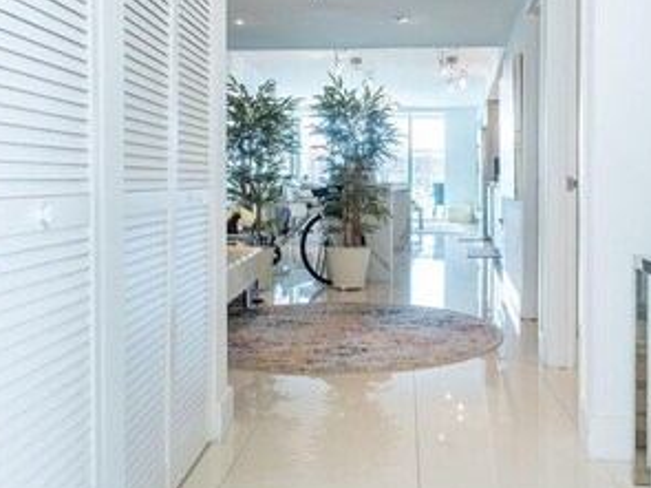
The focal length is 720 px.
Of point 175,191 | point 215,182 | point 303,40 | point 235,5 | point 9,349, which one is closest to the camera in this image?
point 9,349

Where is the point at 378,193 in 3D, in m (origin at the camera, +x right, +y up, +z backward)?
(0.53, 0.50, -6.93)

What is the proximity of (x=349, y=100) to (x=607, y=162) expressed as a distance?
4.33 metres

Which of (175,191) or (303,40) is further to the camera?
(303,40)

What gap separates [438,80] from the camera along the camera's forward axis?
12293mm

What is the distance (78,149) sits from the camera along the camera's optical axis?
1.56 meters

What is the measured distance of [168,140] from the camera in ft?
7.58

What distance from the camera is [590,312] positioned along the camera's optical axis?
2702mm

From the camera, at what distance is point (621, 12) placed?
254 centimetres

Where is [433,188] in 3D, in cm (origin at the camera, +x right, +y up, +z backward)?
(260, 133, -1676)

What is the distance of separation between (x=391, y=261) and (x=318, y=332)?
9.81 ft

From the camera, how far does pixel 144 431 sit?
2.12 meters

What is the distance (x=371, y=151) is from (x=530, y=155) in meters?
1.95

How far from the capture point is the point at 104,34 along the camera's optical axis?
1.65 m

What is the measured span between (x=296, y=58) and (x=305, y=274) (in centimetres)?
346

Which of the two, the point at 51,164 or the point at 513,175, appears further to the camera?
the point at 513,175

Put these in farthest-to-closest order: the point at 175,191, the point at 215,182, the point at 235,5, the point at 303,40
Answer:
the point at 303,40, the point at 235,5, the point at 215,182, the point at 175,191

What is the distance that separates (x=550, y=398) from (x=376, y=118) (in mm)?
3899

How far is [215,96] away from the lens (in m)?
2.83

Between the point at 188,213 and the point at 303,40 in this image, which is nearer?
the point at 188,213

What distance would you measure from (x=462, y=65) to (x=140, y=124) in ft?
28.6

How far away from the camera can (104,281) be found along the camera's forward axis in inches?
65.8

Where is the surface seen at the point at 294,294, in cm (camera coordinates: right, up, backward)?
(-26, -45, -657)
